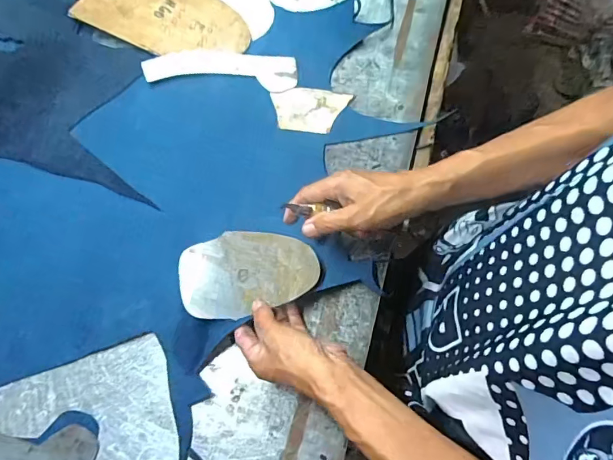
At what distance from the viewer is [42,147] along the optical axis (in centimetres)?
60.9

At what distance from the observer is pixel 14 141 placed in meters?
0.615

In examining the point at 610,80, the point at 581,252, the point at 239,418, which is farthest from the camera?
the point at 610,80

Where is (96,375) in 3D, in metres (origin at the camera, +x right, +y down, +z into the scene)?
(-0.237, 0.164, 0.505)

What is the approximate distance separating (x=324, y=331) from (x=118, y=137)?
14.63 inches

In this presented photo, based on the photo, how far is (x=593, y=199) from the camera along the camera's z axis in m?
0.279

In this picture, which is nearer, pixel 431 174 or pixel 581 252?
pixel 581 252

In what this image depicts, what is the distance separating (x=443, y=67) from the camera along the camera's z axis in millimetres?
618

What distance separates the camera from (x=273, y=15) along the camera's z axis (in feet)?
2.187

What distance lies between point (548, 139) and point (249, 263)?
0.318 m

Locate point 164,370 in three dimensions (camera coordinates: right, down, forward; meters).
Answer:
(-0.160, 0.158, 0.503)

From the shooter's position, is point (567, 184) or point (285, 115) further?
point (285, 115)

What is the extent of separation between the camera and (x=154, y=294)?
0.534 meters

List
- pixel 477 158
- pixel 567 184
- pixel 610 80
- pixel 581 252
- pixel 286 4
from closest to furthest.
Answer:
1. pixel 581 252
2. pixel 567 184
3. pixel 477 158
4. pixel 286 4
5. pixel 610 80

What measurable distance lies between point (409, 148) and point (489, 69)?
4.299 ft

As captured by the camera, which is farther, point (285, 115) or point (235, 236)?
point (285, 115)

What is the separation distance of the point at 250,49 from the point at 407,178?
35.5 centimetres

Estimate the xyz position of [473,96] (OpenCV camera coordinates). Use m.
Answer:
(0.613, -0.490, 1.644)

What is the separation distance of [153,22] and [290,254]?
0.421 m

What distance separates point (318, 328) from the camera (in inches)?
19.94

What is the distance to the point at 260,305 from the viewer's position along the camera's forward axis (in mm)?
474

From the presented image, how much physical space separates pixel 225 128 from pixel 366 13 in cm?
26.7

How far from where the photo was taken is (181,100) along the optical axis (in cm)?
61.3
